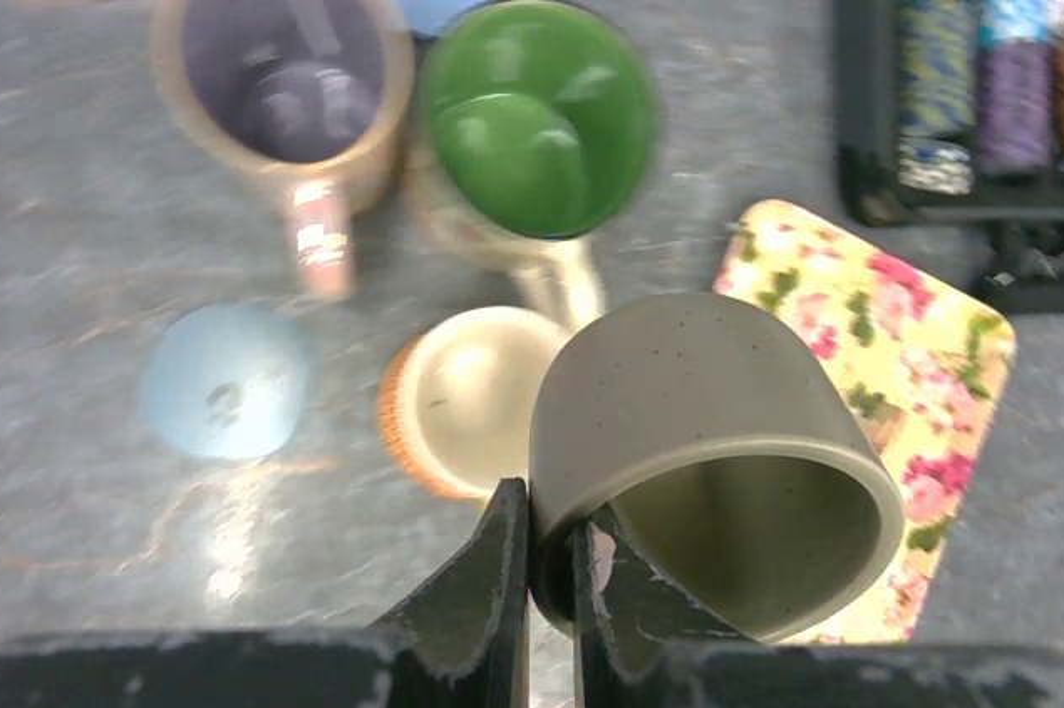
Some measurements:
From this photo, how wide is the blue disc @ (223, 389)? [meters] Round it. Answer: Something like 0.08 m.
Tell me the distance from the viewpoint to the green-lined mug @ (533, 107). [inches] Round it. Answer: It's 15 in away.
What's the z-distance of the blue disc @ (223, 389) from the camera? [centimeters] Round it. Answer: It's roughly 38 cm from the lens.
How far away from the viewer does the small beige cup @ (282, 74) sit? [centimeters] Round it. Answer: That's 38 cm.
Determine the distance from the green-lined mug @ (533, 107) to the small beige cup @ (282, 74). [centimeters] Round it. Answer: That's roughly 13 cm.
